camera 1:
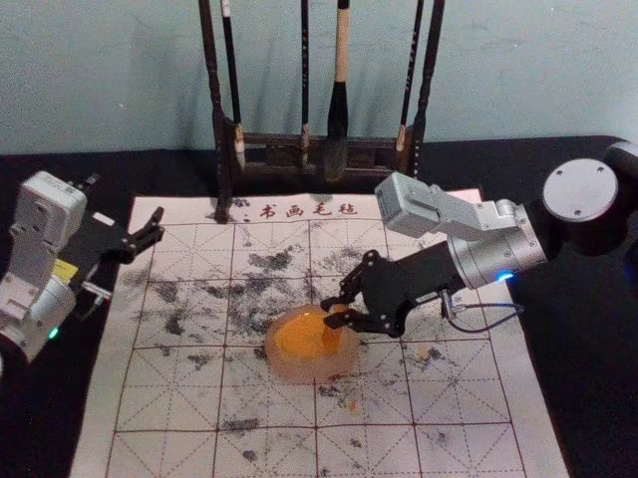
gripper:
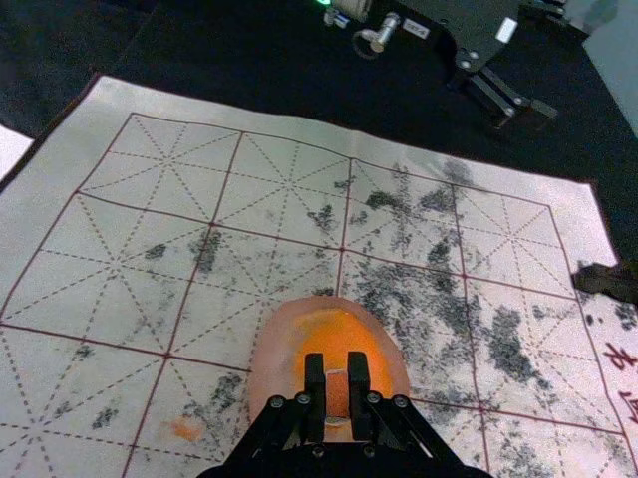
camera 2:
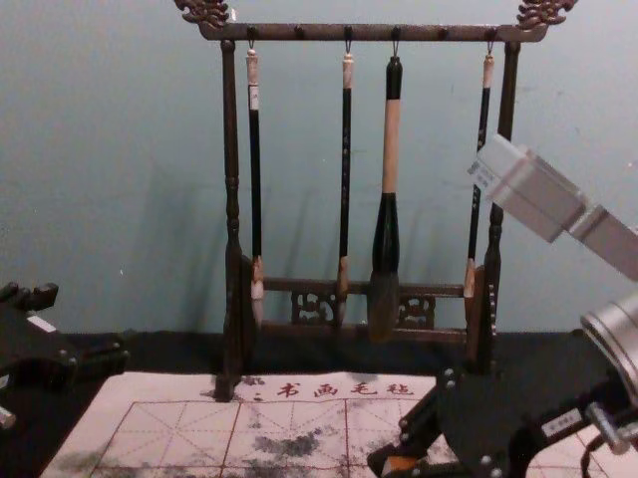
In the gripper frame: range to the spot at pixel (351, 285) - 28.4 cm
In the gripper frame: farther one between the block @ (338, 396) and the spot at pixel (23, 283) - The spot at pixel (23, 283)
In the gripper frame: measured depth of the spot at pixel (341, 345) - 24.3 cm
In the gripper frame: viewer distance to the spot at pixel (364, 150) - 36.6 cm
